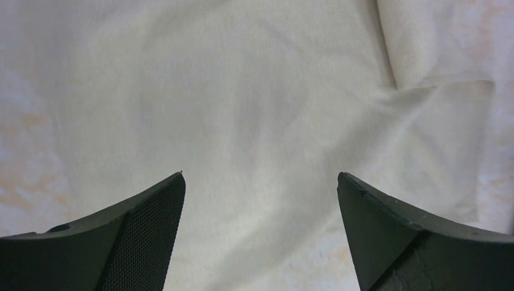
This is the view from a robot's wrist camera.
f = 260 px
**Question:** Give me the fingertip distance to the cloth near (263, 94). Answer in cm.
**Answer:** 14.5 cm

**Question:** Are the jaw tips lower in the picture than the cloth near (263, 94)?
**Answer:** yes

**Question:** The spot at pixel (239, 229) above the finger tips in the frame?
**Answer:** no

